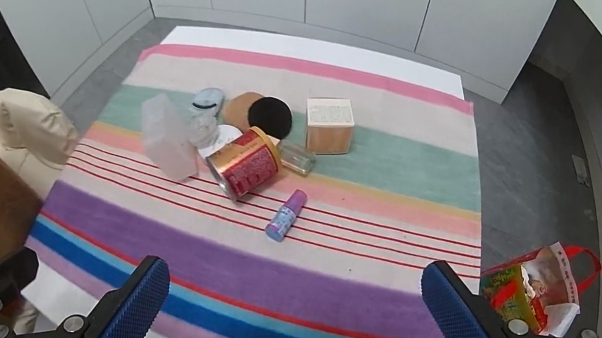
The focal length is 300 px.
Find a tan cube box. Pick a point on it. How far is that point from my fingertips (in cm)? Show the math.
Where the fingertips would meet: pixel (295, 256), depth: about 12.9 cm
Tan cube box: pixel (329, 125), depth: about 31.8 cm
Forward = object depth - fingertip depth = 31.8 - 12.9 = 18.9 cm
Right of the fingertips: about 3.8 cm
Down from the fingertips: about -8.8 cm
Distance = sqrt(forward^2 + right^2 + down^2) = sqrt(18.9^2 + 3.8^2 + (-8.8)^2) = 21.2 cm
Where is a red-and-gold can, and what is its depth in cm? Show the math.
Location: (246, 169)
Edge pixels: (218, 182), (274, 143)
Size in pixels = sqrt((274 - 218)^2 + (182 - 143)^2) = 68 px
Actual size: about 6.7 cm
Depth = focal length * actual size / size in pixels = 300 * 6.7 / 68 = 29.6 cm
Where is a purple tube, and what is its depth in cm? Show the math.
Location: (285, 215)
Edge pixels: (270, 237), (303, 192)
Size in pixels = sqrt((303 - 270)^2 + (237 - 192)^2) = 56 px
Actual size: about 5.9 cm
Depth = focal length * actual size / size in pixels = 300 * 5.9 / 56 = 31.6 cm
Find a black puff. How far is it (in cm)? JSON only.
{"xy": [270, 117], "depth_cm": 36.0}
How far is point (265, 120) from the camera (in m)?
0.359
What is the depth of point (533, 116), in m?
1.035
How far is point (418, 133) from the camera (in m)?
0.376
